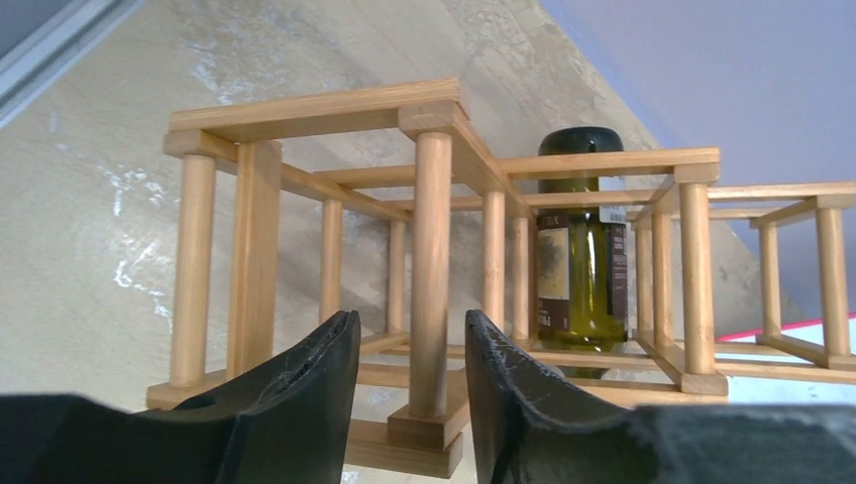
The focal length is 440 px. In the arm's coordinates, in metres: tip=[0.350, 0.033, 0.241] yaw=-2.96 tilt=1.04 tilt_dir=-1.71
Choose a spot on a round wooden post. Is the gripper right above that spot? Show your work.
Round wooden post: pixel (433, 263)
Going straight down, the gripper lands at: (411, 319)
Error right in the picture ≈ 0.003 m
Error up in the picture ≈ 0.018 m
Picture right, in the arm's axes = (cos(yaw), sin(yaw)) = (cos(-2.96), sin(-2.96)) = (-0.984, -0.181)
Picture up, in the arm's axes = (-sin(yaw), cos(yaw)) = (0.181, -0.984)
Move = error right × picture right + error up × picture up = 0.003 × (-0.984, -0.181) + 0.018 × (0.181, -0.984) = (0.000, -0.018) m
New position = tip + move = (0.350, 0.033) + (0.000, -0.018) = (0.350, 0.015) m
Distance to move = √(0.000² + (-0.018)²) = 0.018 m
Lined up (within 0.02 m)? 0.018 < 0.02, so yes
